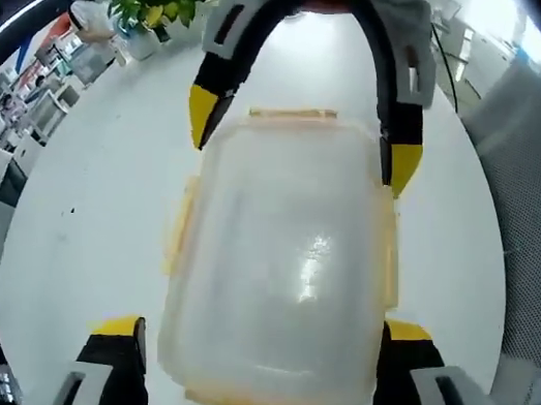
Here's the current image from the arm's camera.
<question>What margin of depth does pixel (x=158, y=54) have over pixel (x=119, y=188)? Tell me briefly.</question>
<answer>28.3 cm, approximately.</answer>
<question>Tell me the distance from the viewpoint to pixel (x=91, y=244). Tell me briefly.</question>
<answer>Its depth is about 21.5 cm.</answer>
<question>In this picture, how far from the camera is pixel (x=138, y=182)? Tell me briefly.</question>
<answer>24.5 cm.</answer>
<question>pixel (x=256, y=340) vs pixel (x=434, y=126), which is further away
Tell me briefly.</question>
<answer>Pixel (x=434, y=126).</answer>
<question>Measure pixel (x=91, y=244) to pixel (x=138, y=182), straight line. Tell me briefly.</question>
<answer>The distance is about 10.8 cm.</answer>
